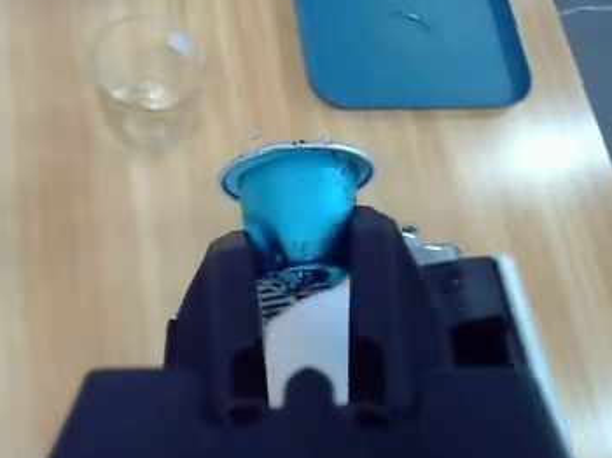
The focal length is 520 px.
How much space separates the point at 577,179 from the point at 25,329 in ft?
1.67

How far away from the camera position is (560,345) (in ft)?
1.51

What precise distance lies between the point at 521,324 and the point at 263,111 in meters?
0.30

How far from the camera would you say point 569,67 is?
0.57m

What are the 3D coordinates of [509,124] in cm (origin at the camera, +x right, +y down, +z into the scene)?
(20.3, -10.3, 52.2)

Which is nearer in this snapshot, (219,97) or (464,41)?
(219,97)

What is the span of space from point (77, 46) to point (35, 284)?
19.5cm

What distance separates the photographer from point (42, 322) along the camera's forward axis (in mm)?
350

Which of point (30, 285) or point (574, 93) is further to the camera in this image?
point (574, 93)

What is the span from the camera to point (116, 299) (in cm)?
36.8

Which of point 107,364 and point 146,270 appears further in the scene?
point 146,270

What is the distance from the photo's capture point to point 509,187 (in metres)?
0.50

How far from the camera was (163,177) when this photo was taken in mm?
406

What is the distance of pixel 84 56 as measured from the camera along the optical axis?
1.376 feet

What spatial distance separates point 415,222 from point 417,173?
0.05m

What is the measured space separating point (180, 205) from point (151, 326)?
0.312 feet

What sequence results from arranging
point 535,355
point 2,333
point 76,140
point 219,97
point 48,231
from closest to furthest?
point 535,355 < point 2,333 < point 48,231 < point 76,140 < point 219,97

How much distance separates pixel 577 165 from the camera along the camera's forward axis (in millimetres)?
531

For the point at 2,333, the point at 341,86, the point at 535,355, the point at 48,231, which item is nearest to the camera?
the point at 535,355

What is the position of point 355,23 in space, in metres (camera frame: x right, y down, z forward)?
(0.048, -0.196, 0.504)

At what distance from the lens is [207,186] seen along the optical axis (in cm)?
41.4

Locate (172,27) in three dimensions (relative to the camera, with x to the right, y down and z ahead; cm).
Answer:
(-11.3, -17.1, 44.5)

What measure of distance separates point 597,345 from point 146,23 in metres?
0.49
